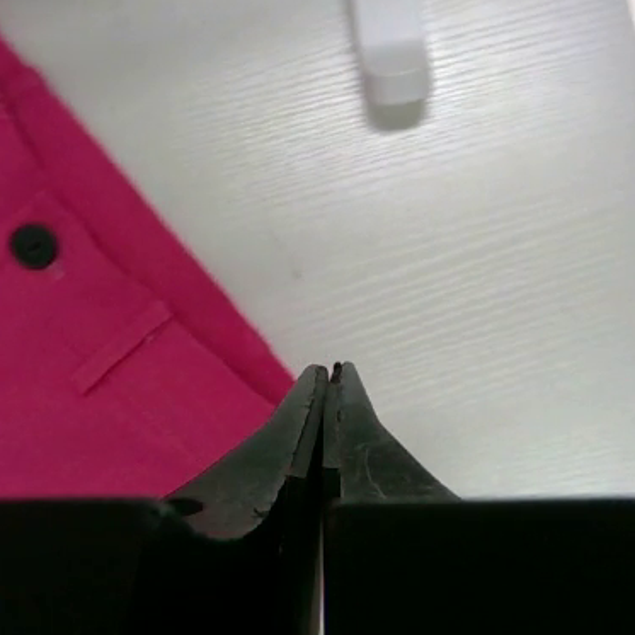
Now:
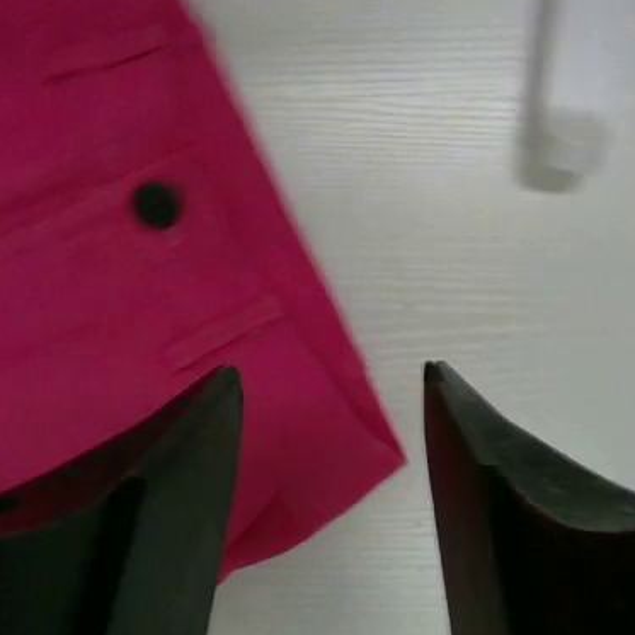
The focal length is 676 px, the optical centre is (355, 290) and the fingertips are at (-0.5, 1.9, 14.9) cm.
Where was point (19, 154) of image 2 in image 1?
out of view
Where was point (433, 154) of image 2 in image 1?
[278, 126]
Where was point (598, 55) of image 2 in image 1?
out of view
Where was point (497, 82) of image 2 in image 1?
[325, 41]
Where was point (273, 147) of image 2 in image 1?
[129, 162]
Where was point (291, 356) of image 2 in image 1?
[190, 351]
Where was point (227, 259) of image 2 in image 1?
[109, 277]
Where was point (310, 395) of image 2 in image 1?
[216, 384]
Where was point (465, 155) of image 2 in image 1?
[310, 119]
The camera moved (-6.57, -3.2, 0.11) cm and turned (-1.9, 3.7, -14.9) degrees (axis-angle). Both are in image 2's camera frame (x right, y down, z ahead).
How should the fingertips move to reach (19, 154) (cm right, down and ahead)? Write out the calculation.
Match in image 1: out of view, so can't triangulate
Estimated depth: about 28.2 cm
Right of the camera: about -14.2 cm
Down from the camera: about -5.8 cm
From the fingertips = (right, down, depth) - fingertips = (-14.2, -5.8, 28.2) - (-0.5, 1.9, 14.9) = (-13.7, -7.7, 13.3) cm
Would the fingertips close on that exact spot? no
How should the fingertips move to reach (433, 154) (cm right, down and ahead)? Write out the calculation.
Match in image 1: (278, 126)
Lens distortion: small
Without the rotation = (278, 126) rotated by (1.9, -3.7, 14.9) degrees = (282, 81)
Disparity in x = 282 - 433 = -151 px
Pixels from centre = 282 - 355 = -73 px
Depth = (focal length * move right - pixels from centre * move ahead) / disparity = (676 * (-6.57) - (-73) * 0.11) / (-151) = (-4441.32 - (-8.03)) / (-151) = -4433.29 / (-151) = 29.4 cm
Right of the camera = (x - centre x) * depth / focal length = (433 - 355) * 29.4 / 676 = 3.4 cm
Down from the camera = (y - centre y) * depth / focal length = (154 - 290) * 29.4 / 676 = -5.9 cm
From the fingertips = (right, down, depth) - fingertips = (3.4, -5.9, 29.4) - (-0.5, 1.9, 14.9) = (3.9, -7.8, 14.5) cm
Would the fingertips close on that exact spot? no
